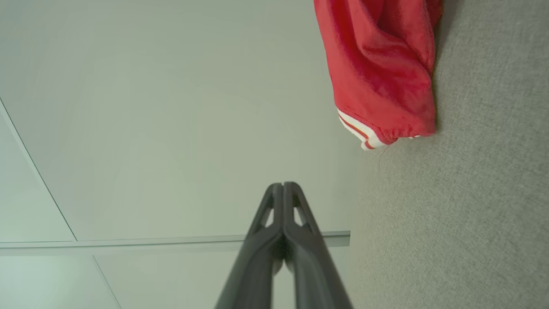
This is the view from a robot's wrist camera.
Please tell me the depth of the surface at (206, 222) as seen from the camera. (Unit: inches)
22.8 in
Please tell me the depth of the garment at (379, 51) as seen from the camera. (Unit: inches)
8.1 in
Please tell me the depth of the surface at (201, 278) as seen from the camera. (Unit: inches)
25.6 in
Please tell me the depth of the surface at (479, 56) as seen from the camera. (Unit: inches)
6.4 in
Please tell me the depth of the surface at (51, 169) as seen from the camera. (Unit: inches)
20.9 in
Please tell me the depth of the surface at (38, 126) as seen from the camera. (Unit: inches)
19.5 in
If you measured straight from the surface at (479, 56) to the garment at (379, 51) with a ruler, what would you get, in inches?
2.5 in
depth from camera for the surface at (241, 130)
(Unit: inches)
19.5 in
